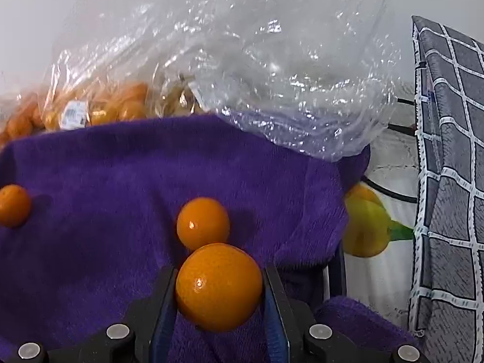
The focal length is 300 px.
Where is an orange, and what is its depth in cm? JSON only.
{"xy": [219, 281], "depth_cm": 9.8}
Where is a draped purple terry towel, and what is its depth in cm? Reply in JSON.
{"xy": [110, 189], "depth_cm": 24.0}
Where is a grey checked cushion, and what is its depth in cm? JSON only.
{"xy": [464, 141], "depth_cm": 15.5}
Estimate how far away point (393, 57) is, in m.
0.173
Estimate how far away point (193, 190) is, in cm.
21.9
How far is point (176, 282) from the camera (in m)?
0.106
